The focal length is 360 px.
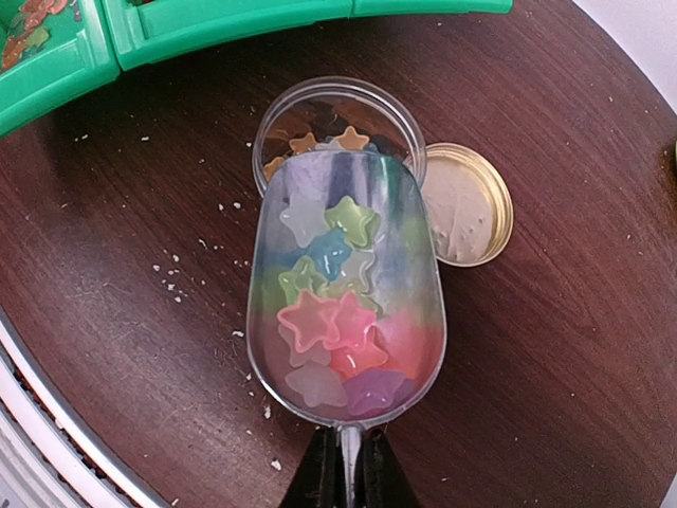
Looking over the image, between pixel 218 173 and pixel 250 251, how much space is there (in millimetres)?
55

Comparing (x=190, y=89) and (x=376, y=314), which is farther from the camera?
(x=190, y=89)

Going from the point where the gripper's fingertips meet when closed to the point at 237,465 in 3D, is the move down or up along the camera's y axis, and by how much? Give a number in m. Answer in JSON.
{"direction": "down", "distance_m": 0.067}

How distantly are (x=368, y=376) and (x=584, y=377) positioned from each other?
0.23 meters

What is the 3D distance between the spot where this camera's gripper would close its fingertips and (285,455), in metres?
0.11

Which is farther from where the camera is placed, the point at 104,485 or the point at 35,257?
the point at 35,257

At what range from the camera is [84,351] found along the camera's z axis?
17.1 cm

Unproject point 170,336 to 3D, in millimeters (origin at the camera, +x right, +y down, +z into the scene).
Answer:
(-98, 48, 184)

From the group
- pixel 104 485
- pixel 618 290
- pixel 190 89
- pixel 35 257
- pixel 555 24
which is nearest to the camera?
pixel 104 485

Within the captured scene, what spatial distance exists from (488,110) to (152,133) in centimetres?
25.4

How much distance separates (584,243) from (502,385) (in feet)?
0.46

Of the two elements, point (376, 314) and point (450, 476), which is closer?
point (376, 314)

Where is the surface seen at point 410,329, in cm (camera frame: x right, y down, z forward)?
(1.9, 2.2, 9.8)

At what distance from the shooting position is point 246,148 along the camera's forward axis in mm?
217

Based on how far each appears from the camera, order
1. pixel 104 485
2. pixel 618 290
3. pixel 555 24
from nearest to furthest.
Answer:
pixel 104 485 → pixel 618 290 → pixel 555 24

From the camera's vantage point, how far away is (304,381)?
8.8 centimetres

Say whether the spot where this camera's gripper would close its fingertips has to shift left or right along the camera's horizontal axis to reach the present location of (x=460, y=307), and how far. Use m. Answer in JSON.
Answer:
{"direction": "right", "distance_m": 0.072}

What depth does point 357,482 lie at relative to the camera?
0.07 m

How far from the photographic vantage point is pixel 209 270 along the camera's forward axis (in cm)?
19.7

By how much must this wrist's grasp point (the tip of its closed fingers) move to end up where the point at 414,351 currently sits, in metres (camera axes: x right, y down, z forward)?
(0.018, -0.027, 0.004)

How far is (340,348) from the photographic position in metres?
0.09

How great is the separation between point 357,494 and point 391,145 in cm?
15.6

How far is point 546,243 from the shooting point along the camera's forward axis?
0.796 feet

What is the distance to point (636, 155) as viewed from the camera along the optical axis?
0.977ft

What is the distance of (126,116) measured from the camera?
207 mm

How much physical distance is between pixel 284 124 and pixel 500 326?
0.18m

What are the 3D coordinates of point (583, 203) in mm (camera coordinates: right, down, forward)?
(207, -41, 261)
